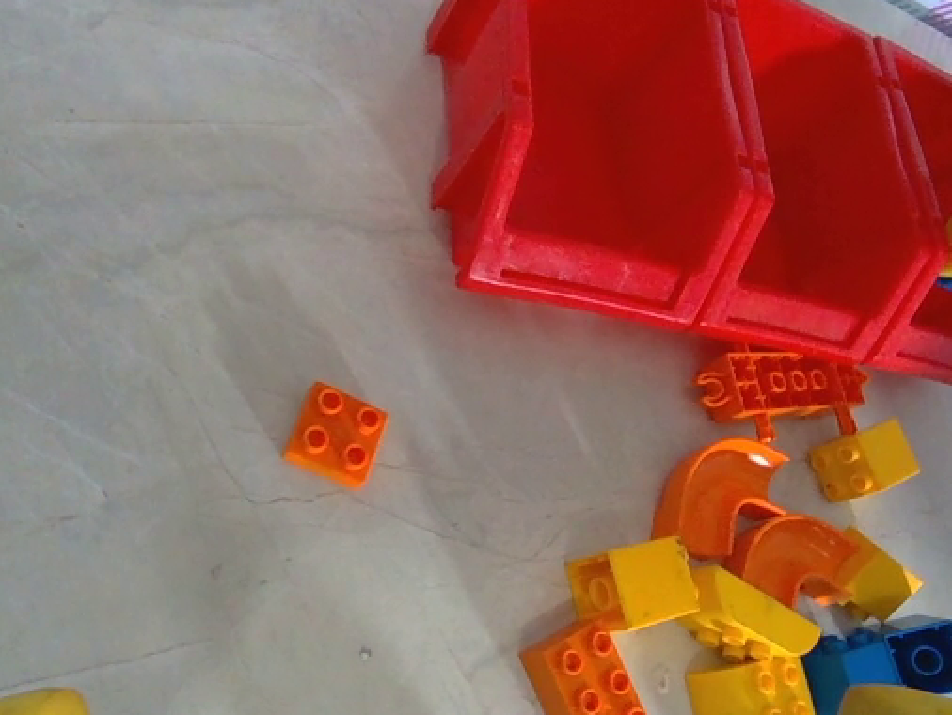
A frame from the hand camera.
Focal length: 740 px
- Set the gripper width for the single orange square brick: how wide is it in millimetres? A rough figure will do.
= 31
